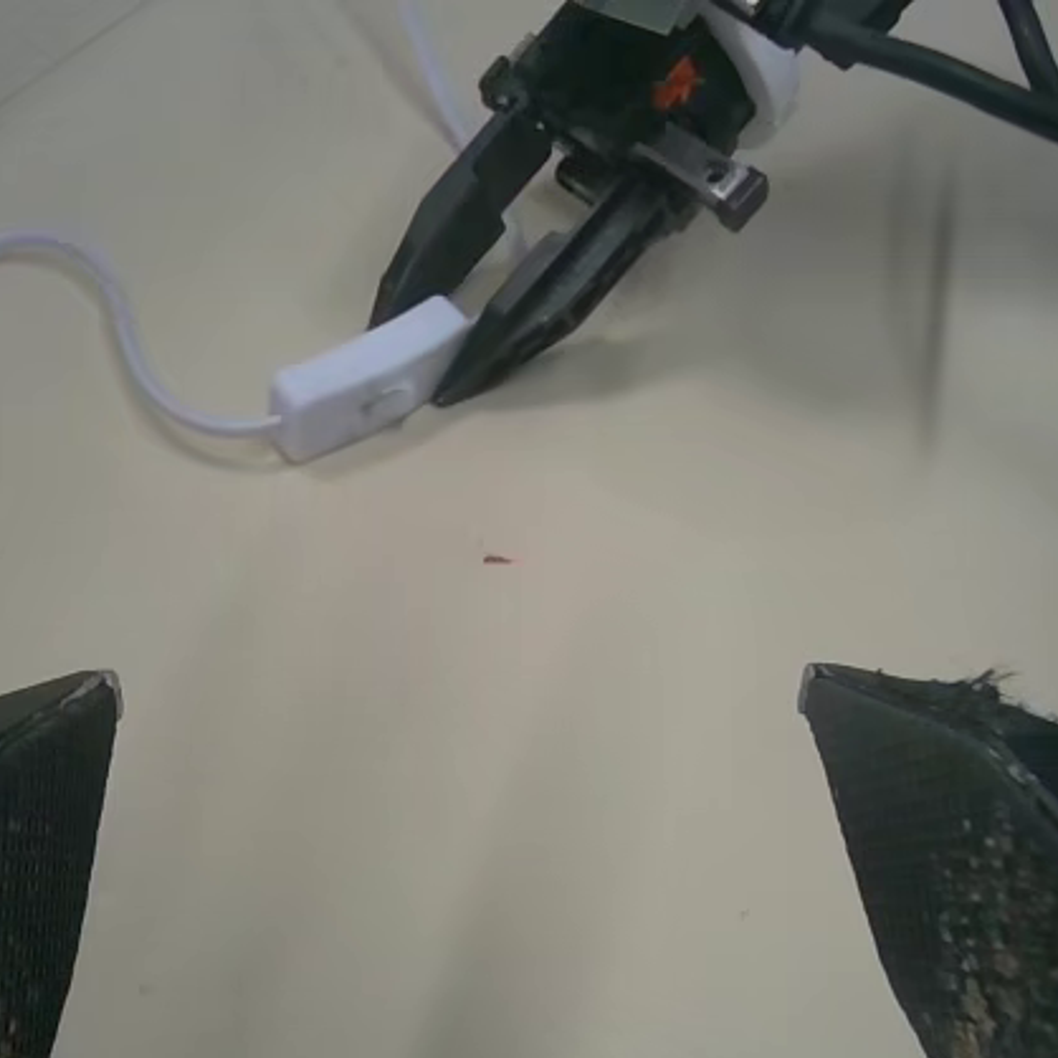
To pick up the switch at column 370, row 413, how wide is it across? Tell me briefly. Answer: My estimate is 2.4 cm.
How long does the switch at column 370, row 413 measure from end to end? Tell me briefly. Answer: Around 5.5 cm, longest side.
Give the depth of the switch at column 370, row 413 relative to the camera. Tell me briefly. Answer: Depth: 26.2 cm.
